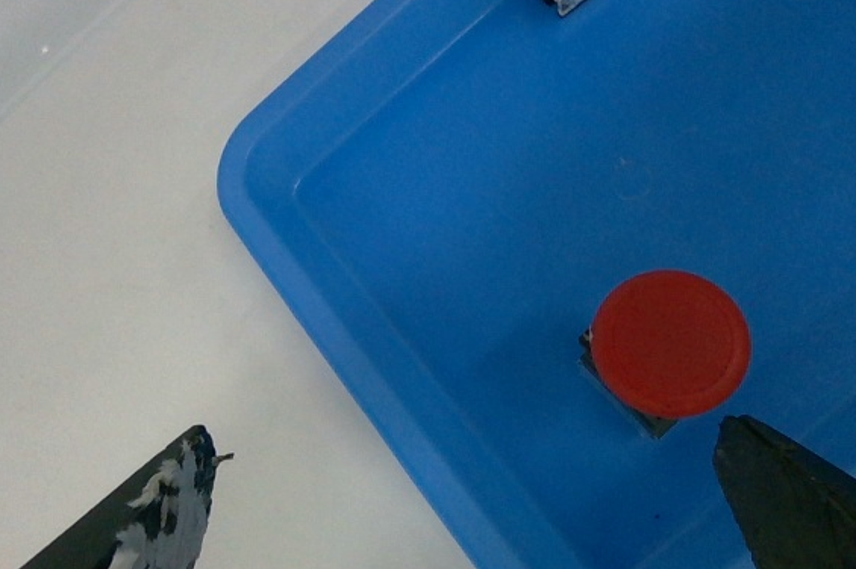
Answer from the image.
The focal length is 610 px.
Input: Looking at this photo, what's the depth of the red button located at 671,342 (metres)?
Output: Approximately 0.152 metres.
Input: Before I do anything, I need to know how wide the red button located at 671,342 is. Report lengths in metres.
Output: I'd estimate 0.038 metres.
